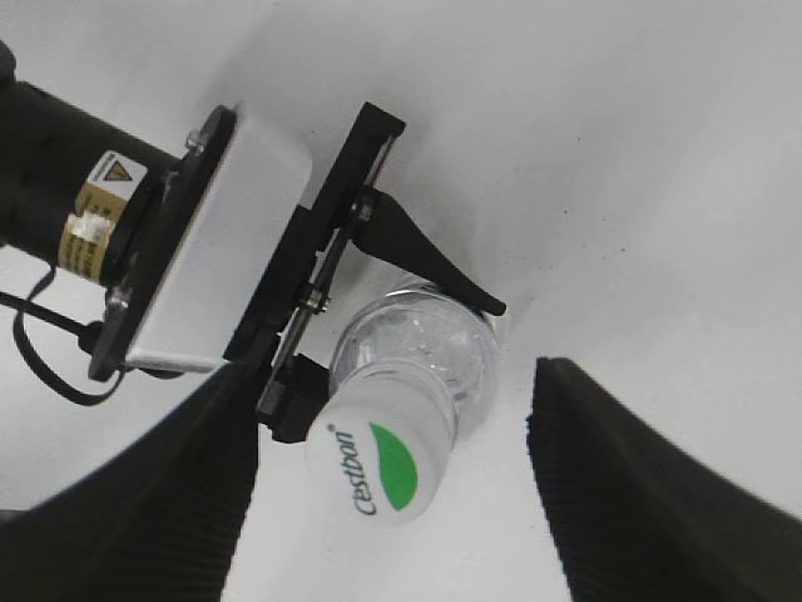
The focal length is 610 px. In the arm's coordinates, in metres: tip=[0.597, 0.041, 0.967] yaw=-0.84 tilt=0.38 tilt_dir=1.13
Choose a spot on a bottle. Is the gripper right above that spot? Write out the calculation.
Bottle: at (426, 345)
Where the gripper would land: (413, 375)
Offset right in the picture ≈ -0.001 m
Offset up in the picture ≈ -0.001 m
Picture right, in the arm's axes = (cos(yaw), sin(yaw)) = (cos(-0.84), sin(-0.84)) = (0.667, -0.745)
Picture up, in the arm's axes = (-sin(yaw), cos(yaw)) = (0.745, 0.667)
Move = offset right × picture right + offset up × picture up = -0.001 × (0.667, -0.745) + (-0.001) × (0.745, 0.667) = (-0.001, 0.000) m
Target = tip + move = (0.597, 0.041) + (-0.001, 0.000) = (0.596, 0.041) m
Length of the move = √((-0.001)² + 0.000²) = 0.001 m
Lined up (within 0.02 m)? 0.001 < 0.02, so yes
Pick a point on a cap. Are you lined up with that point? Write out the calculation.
Cap: at (379, 468)
Where the gripper would land: (413, 375)
Offset right in the picture ≈ -0.006 m
Offset up in the picture ≈ -0.017 m
Picture right, in the arm's axes = (cos(yaw), sin(yaw)) = (cos(-0.84), sin(-0.84)) = (0.667, -0.745)
Picture up, in the arm's axes = (-sin(yaw), cos(yaw)) = (0.745, 0.667)
Move = offset right × picture right + offset up × picture up = -0.006 × (0.667, -0.745) + (-0.017) × (0.745, 0.667) = (-0.017, -0.007) m
Target = tip + move = (0.597, 0.041) + (-0.017, -0.007) = (0.580, 0.034) m
Length of the move = √((-0.017)² + (-0.007)²) = 0.018 m
Lined up (within 0.02 m)? 0.018 < 0.02, so yes
